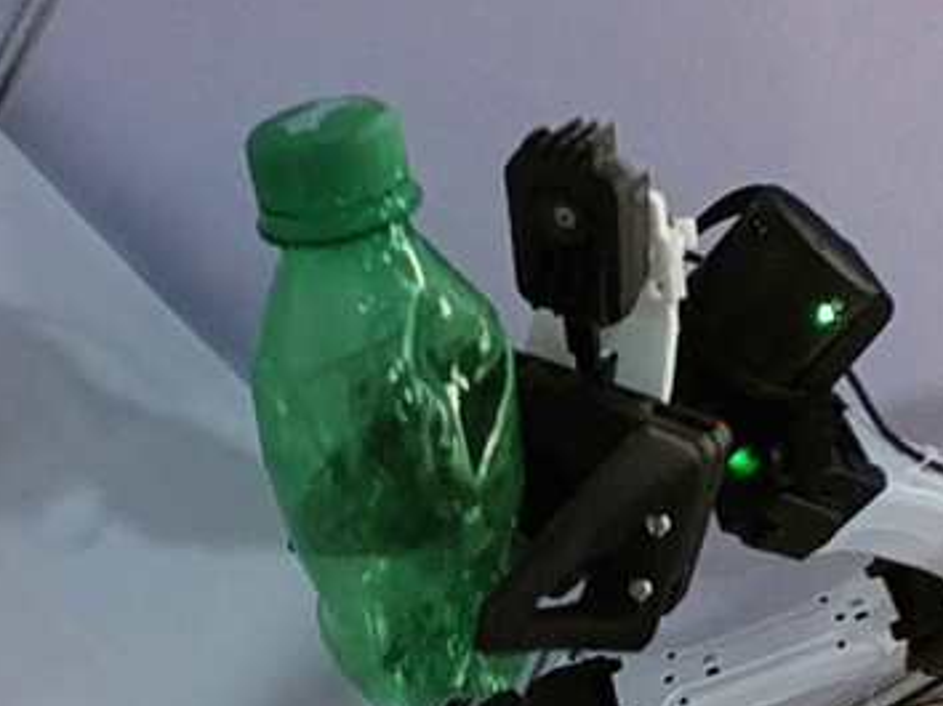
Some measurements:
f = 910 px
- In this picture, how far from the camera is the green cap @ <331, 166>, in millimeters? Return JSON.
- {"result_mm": 154}
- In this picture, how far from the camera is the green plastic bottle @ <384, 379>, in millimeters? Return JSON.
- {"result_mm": 170}
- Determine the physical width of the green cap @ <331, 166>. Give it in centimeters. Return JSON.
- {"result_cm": 2.8}
